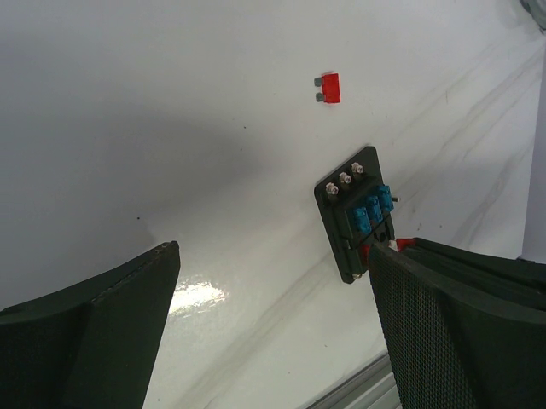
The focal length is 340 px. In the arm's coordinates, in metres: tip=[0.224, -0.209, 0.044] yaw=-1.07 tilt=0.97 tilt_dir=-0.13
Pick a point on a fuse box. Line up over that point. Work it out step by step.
Fuse box: pixel (334, 213)
Spot straight below the gripper: (215, 231)
Error right in the image ~ 0.086 m
Error up in the image ~ 0.002 m
Image right, in the arm's axes = (cos(yaw), sin(yaw)) = (cos(-1.07), sin(-1.07)) = (0.480, -0.877)
Image up, in the arm's axes = (-sin(yaw), cos(yaw)) = (0.877, 0.480)
Move = error right * image right + error up * image up = 0.086 * (0.480, -0.877) + 0.002 * (0.877, 0.480) = (0.043, -0.074) m
New position = tip + move = (0.224, -0.209) + (0.043, -0.074) = (0.267, -0.283) m
Distance to move = sqrt(0.043**2 + (-0.074)**2) = 0.086 m
Lined up before moving (within 0.02 m)? 0.086 >= 0.02, so no
